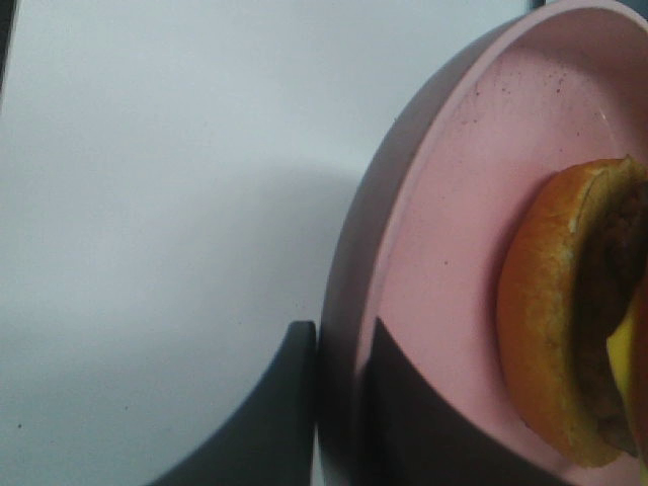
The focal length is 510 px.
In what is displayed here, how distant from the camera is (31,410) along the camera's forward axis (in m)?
0.225

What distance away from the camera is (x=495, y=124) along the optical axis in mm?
154

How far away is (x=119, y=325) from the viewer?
0.247 metres

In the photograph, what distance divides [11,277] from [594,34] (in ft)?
0.776

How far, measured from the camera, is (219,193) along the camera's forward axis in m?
0.273

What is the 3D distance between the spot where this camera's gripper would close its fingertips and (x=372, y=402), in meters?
0.031

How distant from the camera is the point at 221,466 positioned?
0.211 ft

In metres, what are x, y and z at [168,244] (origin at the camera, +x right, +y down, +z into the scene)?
(-0.079, 0.011, 0.259)

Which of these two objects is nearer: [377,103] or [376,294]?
[376,294]

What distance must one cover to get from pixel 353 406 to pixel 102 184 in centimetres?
18.9

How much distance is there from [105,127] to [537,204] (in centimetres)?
19.0

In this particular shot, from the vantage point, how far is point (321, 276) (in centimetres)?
31.7

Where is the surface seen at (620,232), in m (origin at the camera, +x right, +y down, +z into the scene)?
(0.085, 0.003, 0.148)

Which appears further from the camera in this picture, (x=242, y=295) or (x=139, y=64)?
(x=242, y=295)

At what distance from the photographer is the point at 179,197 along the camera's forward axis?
0.261 meters

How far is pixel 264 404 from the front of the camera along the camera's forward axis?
0.081 meters

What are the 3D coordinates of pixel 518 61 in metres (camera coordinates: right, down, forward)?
(0.057, -0.047, 0.149)

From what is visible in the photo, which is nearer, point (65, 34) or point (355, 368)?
point (355, 368)

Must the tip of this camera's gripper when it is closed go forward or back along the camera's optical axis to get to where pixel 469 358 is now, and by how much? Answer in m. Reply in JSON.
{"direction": "forward", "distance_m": 0.044}

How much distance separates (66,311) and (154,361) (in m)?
0.050

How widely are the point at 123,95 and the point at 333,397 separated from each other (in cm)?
19.8

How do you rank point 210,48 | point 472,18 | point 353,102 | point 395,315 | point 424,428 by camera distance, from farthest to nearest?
point 472,18 > point 353,102 > point 210,48 > point 395,315 > point 424,428

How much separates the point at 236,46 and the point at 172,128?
0.192ft

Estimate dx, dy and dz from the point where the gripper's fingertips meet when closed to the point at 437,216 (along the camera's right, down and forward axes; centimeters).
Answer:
(2.8, -4.1, 3.1)

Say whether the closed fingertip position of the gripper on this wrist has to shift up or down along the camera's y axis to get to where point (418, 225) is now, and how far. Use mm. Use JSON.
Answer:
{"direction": "up", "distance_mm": 38}

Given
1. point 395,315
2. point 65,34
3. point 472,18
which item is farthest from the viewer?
point 472,18

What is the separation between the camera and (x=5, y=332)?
8.58 inches
